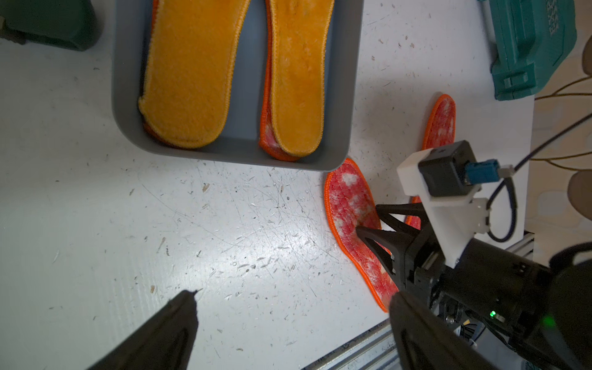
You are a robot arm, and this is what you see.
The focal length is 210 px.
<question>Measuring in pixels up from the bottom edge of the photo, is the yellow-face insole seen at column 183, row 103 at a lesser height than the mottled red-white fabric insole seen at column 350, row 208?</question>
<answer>no</answer>
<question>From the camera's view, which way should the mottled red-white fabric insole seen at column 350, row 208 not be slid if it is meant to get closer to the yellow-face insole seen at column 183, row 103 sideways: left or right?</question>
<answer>right</answer>
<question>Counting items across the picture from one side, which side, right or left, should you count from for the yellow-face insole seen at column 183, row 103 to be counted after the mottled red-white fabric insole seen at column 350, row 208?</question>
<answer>right</answer>
